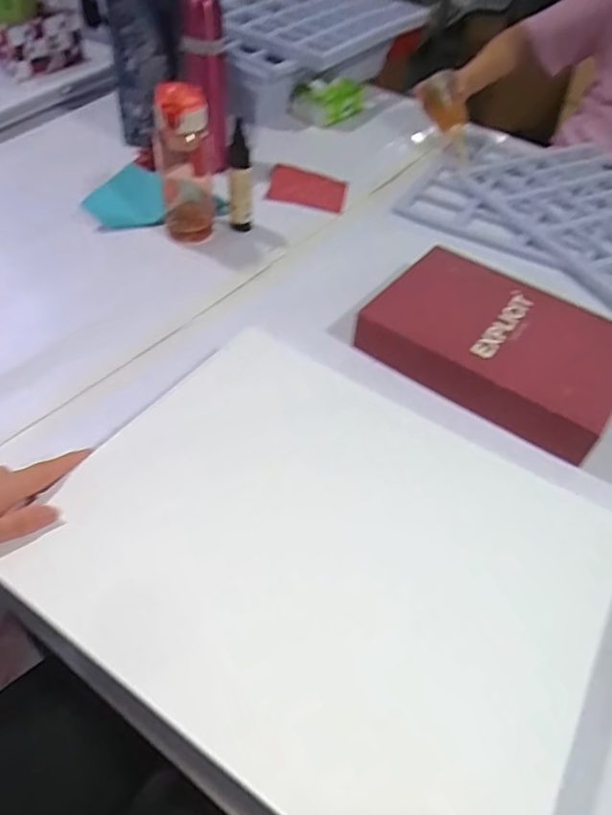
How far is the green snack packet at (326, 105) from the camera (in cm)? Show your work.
Edge pixels: (289, 105), (363, 100)
True span: about 15.4 cm
Apparent span = sqrt((363 - 289)^2 + (105 - 100)^2) = 74 px
Focal length: about 560 px
Depth = focal length * true span / apparent span = 560 * 15.4 / 74 = 116.5 cm
